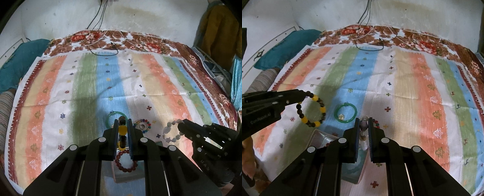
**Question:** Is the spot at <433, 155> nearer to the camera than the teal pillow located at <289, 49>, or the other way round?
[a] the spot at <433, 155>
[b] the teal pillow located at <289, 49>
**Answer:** a

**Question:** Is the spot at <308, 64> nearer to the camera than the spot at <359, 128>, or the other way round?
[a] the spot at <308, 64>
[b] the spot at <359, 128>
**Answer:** b

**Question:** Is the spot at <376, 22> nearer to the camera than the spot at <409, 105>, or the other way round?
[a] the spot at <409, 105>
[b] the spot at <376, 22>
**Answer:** a

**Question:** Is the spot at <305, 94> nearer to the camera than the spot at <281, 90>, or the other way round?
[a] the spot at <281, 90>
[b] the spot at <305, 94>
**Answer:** b

